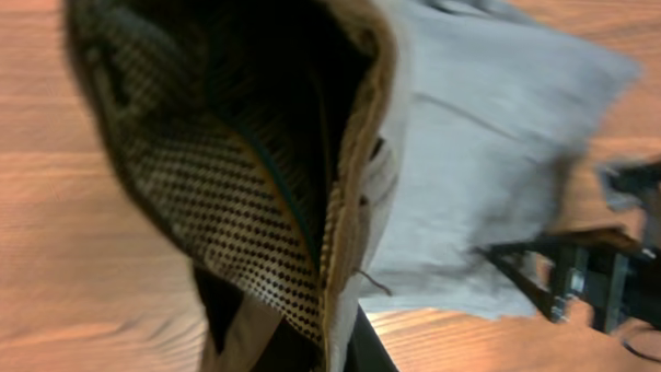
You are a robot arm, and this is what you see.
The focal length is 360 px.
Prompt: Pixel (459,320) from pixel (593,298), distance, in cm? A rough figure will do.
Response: Looks like 16cm.

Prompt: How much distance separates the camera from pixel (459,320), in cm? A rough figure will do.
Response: It's about 40cm away.

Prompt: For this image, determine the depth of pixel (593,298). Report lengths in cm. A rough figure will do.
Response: Close to 27cm.

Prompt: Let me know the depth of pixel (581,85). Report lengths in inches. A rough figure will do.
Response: Estimated at 14in.

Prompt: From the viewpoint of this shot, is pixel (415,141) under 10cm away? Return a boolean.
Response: false

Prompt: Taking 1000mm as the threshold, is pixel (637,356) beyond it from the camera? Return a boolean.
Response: false

